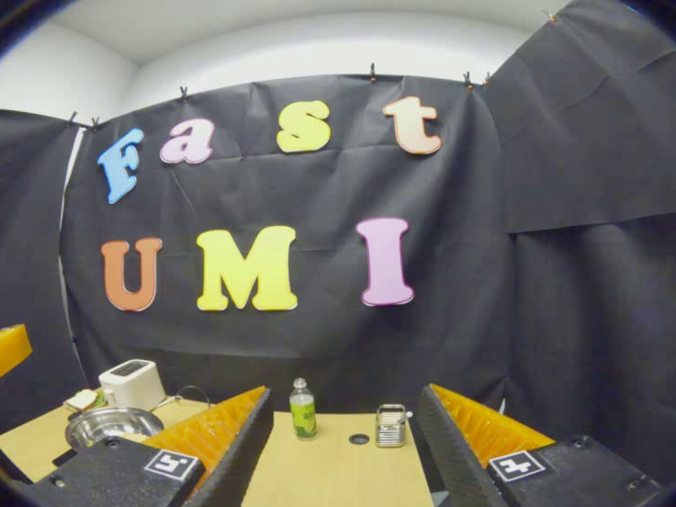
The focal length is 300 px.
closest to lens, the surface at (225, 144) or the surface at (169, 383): the surface at (169, 383)
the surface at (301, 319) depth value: 94 cm
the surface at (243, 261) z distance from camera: 97 cm
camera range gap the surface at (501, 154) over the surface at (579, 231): 35 cm
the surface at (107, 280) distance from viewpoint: 91 cm
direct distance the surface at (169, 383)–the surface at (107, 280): 52 cm
